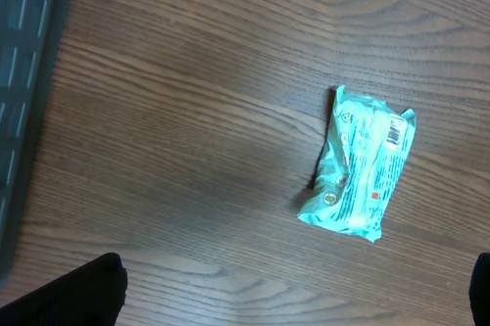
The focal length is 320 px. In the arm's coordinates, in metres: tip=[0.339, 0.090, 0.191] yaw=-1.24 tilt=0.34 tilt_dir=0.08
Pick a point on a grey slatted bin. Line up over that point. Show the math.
Grey slatted bin: at (17, 11)
Going straight down, the gripper lands at: (262, 170)
Offset right in the image ≈ -0.149 m
Offset up in the image ≈ 0.110 m
Image right, in the arm's axes = (cos(yaw), sin(yaw)) = (cos(-1.24), sin(-1.24)) = (0.325, -0.946)
Image up, in the arm's axes = (-sin(yaw), cos(yaw)) = (0.946, 0.325)
Move = offset right × image right + offset up × image up = -0.149 × (0.325, -0.946) + 0.110 × (0.946, 0.325) = (0.056, 0.177) m
Target = tip + move = (0.339, 0.090) + (0.056, 0.177) = (0.395, 0.267) m
Length of the move = √(0.056² + 0.177²) = 0.186 m
Lined up to begin with (within 0.02 m)? 0.186 ≥ 0.02, so no
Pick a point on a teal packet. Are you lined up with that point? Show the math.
Teal packet: at (369, 131)
Going straight down, the gripper lands at: (262, 170)
Offset right in the image ≈ 0.089 m
Offset up in the image ≈ 0.037 m
Image right, in the arm's axes = (cos(yaw), sin(yaw)) = (cos(-1.24), sin(-1.24)) = (0.325, -0.946)
Image up, in the arm's axes = (-sin(yaw), cos(yaw)) = (0.946, 0.325)
Move = offset right × image right + offset up × image up = 0.089 × (0.325, -0.946) + 0.037 × (0.946, 0.325) = (0.064, -0.072) m
Target = tip + move = (0.339, 0.090) + (0.064, -0.072) = (0.403, 0.018) m
Length of the move = √(0.064² + (-0.072)²) = 0.096 m
Lined up (within 0.02 m)? 0.096 ≥ 0.02, so no
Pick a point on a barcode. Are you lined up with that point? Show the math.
Barcode: at (397, 121)
Going straight down, the gripper lands at: (262, 170)
Offset right in the image ≈ 0.115 m
Offset up in the image ≈ 0.046 m
Image right, in the arm's axes = (cos(yaw), sin(yaw)) = (cos(-1.24), sin(-1.24)) = (0.325, -0.946)
Image up, in the arm's axes = (-sin(yaw), cos(yaw)) = (0.946, 0.325)
Move = offset right × image right + offset up × image up = 0.115 × (0.325, -0.946) + 0.046 × (0.946, 0.325) = (0.081, -0.094) m
Target = tip + move = (0.339, 0.090) + (0.081, -0.094) = (0.420, -0.004) m
Length of the move = √(0.081² + (-0.094)²) = 0.124 m
Lined up (within 0.02 m)? 0.124 ≥ 0.02, so no
